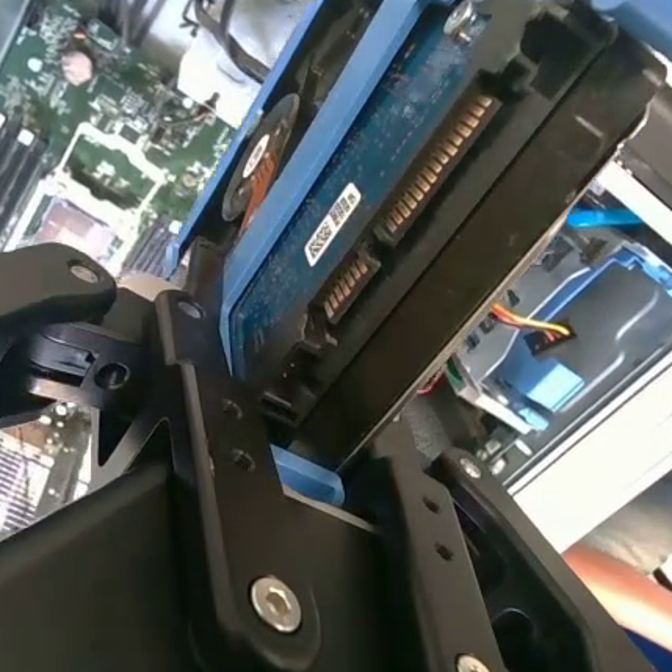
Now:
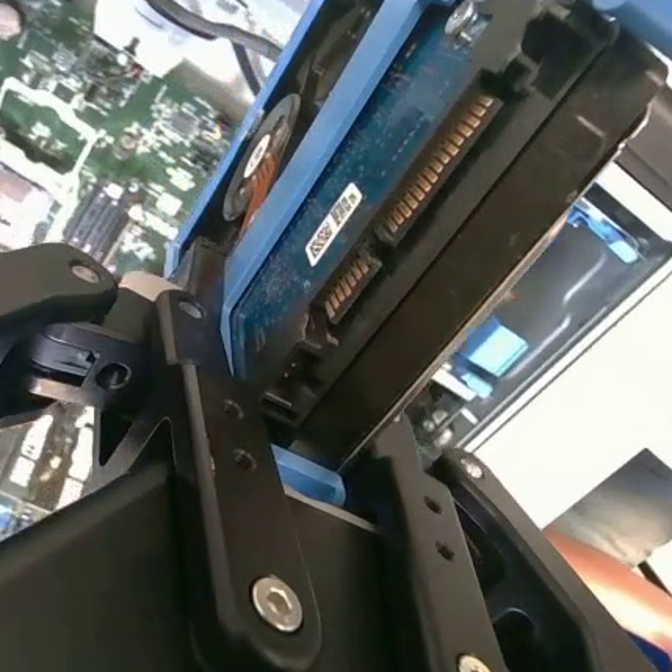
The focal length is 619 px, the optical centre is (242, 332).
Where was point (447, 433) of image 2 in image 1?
[500, 462]
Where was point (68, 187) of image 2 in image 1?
[130, 223]
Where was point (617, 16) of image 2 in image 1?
on the gripper
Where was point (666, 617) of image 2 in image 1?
out of view
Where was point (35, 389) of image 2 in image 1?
on the gripper
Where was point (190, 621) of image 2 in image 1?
on the gripper
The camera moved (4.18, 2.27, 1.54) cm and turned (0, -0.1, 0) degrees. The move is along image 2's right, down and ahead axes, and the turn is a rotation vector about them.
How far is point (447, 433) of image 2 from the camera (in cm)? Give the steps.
Same point in image 1: (500, 462)
Lens distortion: small
Without the rotation = (500, 462) rotated by (0, 0.1, 0) degrees = (501, 462)
Shift in x = 501 - 447 = 54 px
Pixels from centre = 501 - 242 = 259 px
Depth = (focal length · move right - pixels from centre · move ahead) / shift = (619 · 4.18 - 259 · 1.54) / 54 = (2587.42 - 398.86) / 54 = 2188.56 / 54 = 40.5 cm
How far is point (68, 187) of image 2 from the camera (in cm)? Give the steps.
Same point in image 1: (130, 223)
Lens distortion: small
Without the rotation = (130, 223) rotated by (0, 0.1, 0) degrees = (131, 223)
Shift in x = 131 - 68 = 63 px
Pixels from centre = 131 - 242 = -111 px
Depth = (focal length · move right - pixels from centre · move ahead) / shift = (619 · 4.18 - (-111) · 1.54) / 63 = (2587.42 - (-170.94)) / 63 = 2758.36 / 63 = 43.8 cm
